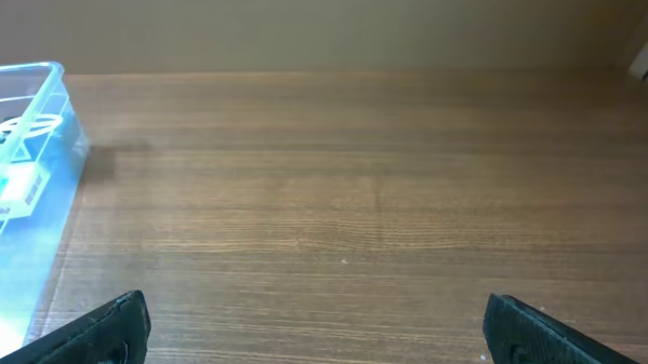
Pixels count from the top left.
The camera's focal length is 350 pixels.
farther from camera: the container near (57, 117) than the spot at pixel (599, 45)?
No.

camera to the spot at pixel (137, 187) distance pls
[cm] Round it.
Approximately 37 cm.

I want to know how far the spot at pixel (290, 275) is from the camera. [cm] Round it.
Close to 28 cm.

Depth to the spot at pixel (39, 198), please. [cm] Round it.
It's about 30 cm away.

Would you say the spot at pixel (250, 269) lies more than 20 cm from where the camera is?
Yes.

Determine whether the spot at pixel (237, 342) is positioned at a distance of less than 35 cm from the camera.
Yes.

